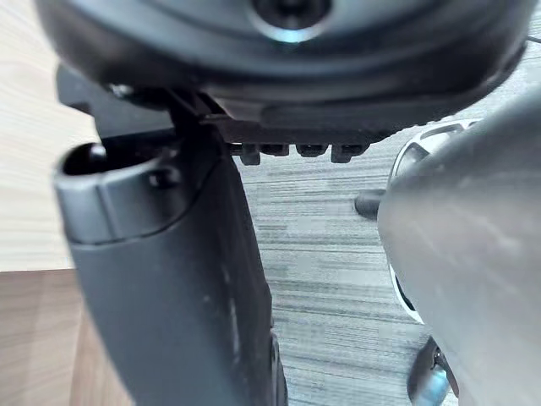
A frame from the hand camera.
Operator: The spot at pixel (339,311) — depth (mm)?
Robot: 551
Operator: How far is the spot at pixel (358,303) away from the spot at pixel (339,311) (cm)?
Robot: 4.6
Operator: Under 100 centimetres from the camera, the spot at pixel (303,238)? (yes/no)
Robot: Yes
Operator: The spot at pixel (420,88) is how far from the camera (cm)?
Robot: 4.9
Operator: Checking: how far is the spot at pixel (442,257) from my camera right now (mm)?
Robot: 107
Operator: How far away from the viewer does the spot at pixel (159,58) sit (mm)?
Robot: 41
